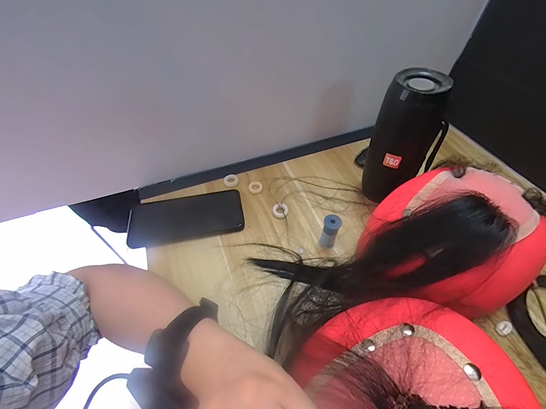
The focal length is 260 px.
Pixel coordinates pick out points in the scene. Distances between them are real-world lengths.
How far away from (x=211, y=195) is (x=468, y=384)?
35.0cm

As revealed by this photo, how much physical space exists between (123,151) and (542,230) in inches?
17.71

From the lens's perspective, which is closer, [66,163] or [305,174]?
[66,163]

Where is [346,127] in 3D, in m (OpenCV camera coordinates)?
(0.140, -0.147, 0.498)

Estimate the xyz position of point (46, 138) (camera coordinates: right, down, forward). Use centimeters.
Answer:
(-21.4, -6.3, 24.8)

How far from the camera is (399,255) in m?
0.262

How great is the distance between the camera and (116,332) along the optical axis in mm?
269

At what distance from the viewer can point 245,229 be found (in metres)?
0.377

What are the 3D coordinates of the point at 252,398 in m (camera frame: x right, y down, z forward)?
(-0.011, 0.106, 0.143)

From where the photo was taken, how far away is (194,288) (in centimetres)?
32.1

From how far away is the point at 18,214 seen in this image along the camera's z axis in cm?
39.3

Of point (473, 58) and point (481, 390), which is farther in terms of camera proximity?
point (473, 58)

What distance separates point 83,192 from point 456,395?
1.522 feet

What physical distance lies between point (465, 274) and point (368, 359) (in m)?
0.131

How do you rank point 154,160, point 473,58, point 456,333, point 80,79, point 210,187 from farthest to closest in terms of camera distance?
1. point 473,58
2. point 210,187
3. point 154,160
4. point 456,333
5. point 80,79

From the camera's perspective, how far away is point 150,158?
1.158ft

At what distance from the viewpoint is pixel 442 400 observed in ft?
0.513

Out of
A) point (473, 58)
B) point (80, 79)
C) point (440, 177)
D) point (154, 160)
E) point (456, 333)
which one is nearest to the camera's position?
point (80, 79)

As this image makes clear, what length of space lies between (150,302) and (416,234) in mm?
287

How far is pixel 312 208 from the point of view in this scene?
1.312ft

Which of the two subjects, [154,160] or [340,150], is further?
[340,150]

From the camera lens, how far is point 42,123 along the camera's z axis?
0.220m

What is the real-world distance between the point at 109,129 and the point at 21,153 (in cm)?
11.1
